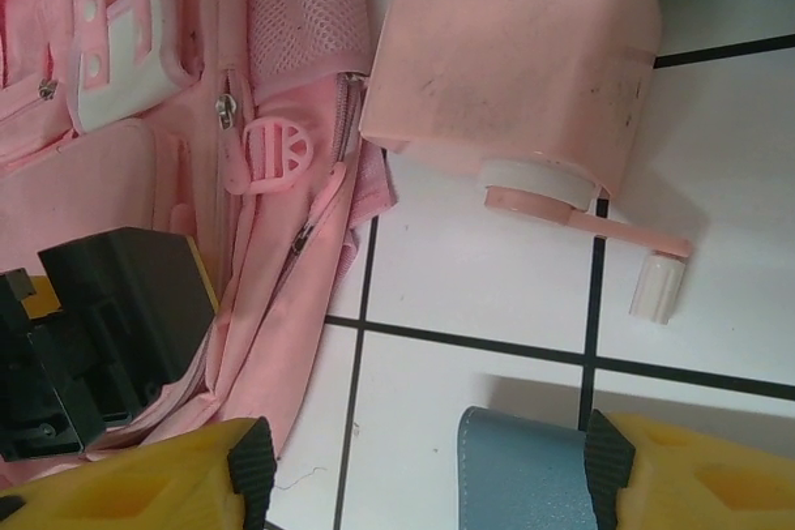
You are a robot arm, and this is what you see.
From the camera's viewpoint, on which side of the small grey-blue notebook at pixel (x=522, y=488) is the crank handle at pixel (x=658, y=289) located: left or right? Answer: right
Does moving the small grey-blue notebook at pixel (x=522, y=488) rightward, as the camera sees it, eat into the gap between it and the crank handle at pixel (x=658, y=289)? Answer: yes
